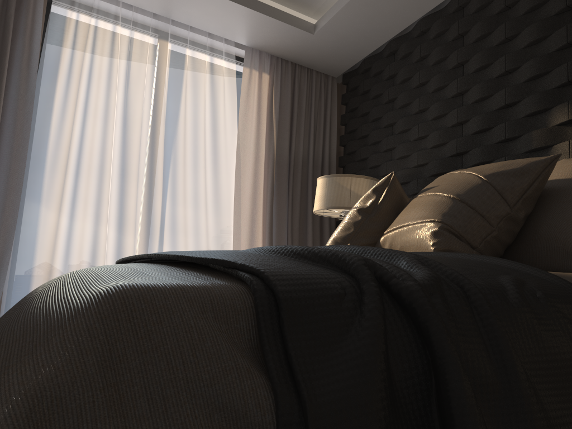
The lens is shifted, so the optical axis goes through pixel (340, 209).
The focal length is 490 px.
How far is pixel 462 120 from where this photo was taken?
308 centimetres

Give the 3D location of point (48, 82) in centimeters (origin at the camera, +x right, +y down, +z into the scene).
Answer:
(-193, -84, 326)

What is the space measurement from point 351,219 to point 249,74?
8.68ft

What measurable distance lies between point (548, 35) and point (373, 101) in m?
1.75

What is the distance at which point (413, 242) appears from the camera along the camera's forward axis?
162 centimetres

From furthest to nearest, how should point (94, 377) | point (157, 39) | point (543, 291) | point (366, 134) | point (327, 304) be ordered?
point (366, 134), point (157, 39), point (543, 291), point (327, 304), point (94, 377)

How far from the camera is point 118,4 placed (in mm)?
3549

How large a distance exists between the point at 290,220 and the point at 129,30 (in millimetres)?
1912

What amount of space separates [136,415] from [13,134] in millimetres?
3265

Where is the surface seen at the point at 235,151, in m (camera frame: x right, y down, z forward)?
(-0.87, -0.48, 4.07)

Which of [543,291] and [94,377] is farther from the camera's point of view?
[543,291]

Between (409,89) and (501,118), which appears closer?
(501,118)

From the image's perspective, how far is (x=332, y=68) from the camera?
14.9ft

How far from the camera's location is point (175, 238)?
145 inches

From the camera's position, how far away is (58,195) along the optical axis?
3.21 metres

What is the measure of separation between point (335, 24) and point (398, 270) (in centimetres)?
345

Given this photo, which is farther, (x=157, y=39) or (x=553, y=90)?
(x=157, y=39)

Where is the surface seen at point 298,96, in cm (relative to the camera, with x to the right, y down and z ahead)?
(-38, -102, 443)

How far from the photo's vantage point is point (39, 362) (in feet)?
1.36

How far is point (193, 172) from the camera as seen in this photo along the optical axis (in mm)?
3835

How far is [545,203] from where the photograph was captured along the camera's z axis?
163cm

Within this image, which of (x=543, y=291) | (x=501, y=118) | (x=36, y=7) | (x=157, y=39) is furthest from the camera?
(x=157, y=39)

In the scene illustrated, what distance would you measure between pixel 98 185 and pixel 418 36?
253 cm
